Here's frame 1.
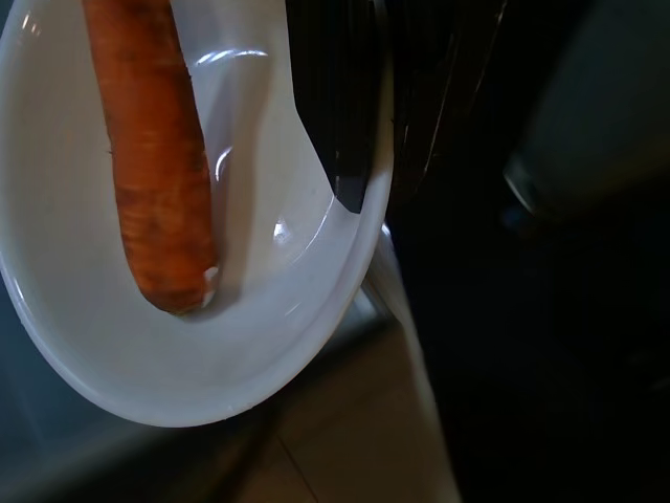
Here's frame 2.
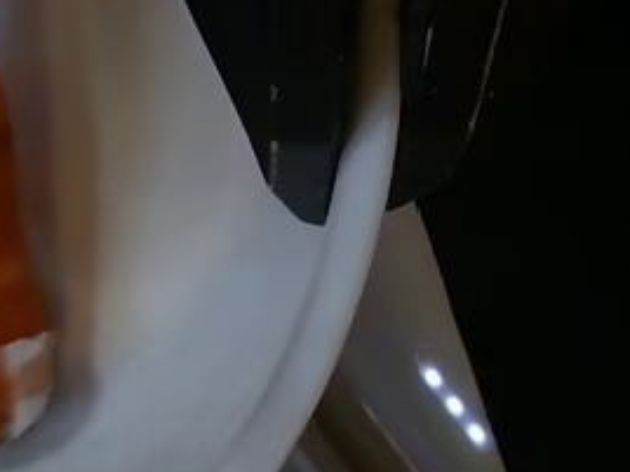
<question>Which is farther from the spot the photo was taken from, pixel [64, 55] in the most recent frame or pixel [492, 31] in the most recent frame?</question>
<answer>pixel [64, 55] in the most recent frame</answer>
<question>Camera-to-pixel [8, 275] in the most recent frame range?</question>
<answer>about 13 centimetres</answer>
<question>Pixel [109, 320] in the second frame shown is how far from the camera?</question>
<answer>about 14 centimetres</answer>
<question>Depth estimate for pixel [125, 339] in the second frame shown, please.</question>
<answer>about 14 centimetres</answer>
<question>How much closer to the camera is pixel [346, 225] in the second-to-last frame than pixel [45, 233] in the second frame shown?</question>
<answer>4 centimetres</answer>
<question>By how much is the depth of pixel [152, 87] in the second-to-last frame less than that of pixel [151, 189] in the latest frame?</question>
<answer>2 centimetres</answer>
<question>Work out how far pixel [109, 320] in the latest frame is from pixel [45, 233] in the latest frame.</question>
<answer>about 2 centimetres</answer>
